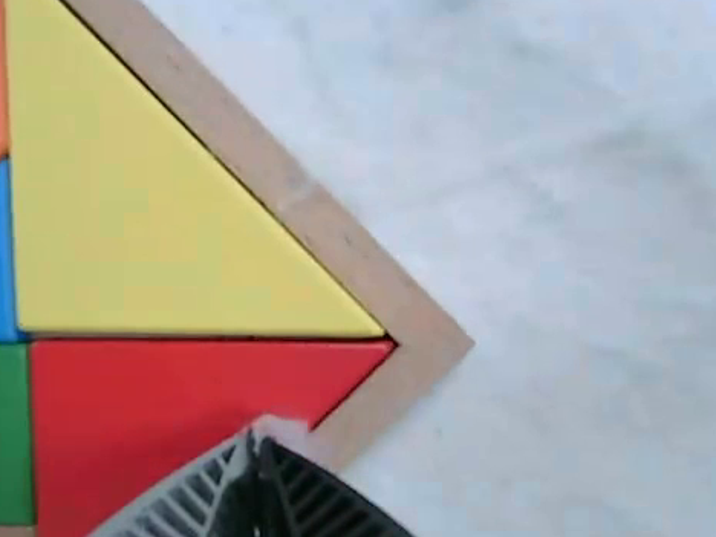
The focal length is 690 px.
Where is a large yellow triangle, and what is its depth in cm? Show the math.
Position in the image: (139, 239)
Endpoints: (19, 323), (200, 145)
Span in the image = √((200 − 19)² + (323 − 145)²) = 254 px
Physical span ≈ 5.2 cm
Distance = focal length × physical span / span in the image = 690 × 5.2 / 254 = 14.1 cm
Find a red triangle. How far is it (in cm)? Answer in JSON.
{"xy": [127, 410], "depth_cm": 14.5}
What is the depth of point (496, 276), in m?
0.134
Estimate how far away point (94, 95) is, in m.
0.138
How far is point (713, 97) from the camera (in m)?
0.129
